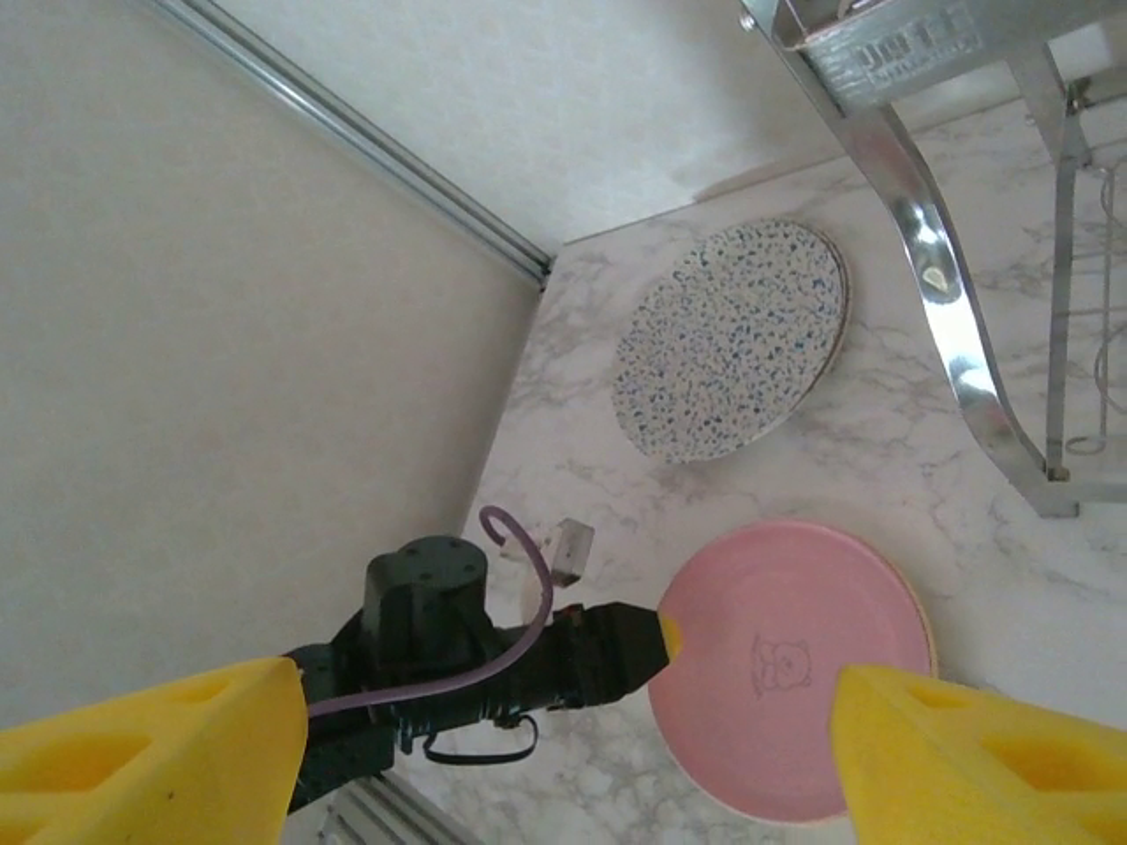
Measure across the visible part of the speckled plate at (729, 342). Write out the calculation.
True span: about 25.3 cm
Edge pixels: (631, 440), (829, 243)
Apparent span = sqrt((829 - 631)^2 + (440 - 243)^2) = 279 px
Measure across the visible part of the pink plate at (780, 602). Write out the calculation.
True span: about 19.8 cm
Edge pixels: (701, 787), (855, 541)
Apparent span = sqrt((855 - 701)^2 + (787 - 541)^2) = 290 px
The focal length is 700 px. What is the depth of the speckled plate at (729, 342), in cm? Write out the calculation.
Distance = focal length * true span / apparent span = 700 * 25.3 / 279 = 63.5 cm
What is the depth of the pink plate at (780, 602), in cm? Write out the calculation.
Distance = focal length * true span / apparent span = 700 * 19.8 / 290 = 47.8 cm
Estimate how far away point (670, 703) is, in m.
0.519
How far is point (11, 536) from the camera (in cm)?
63.0
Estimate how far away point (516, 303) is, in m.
1.032
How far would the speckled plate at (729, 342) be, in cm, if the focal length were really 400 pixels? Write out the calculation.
Distance = focal length * true span / apparent span = 400 * 25.3 / 279 = 36.3 cm
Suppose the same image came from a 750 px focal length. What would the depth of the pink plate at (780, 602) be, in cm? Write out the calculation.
Distance = focal length * true span / apparent span = 750 * 19.8 / 290 = 51.2 cm
